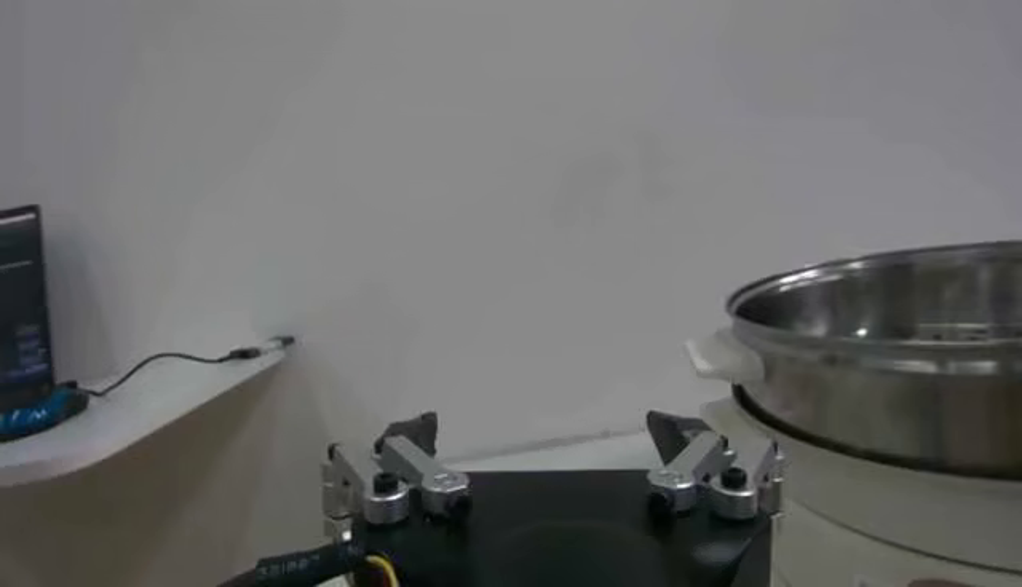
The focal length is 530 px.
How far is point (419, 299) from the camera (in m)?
0.706
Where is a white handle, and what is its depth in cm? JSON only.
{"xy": [722, 358], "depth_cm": 37.3}
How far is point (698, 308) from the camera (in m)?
0.699
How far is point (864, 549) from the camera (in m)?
0.317
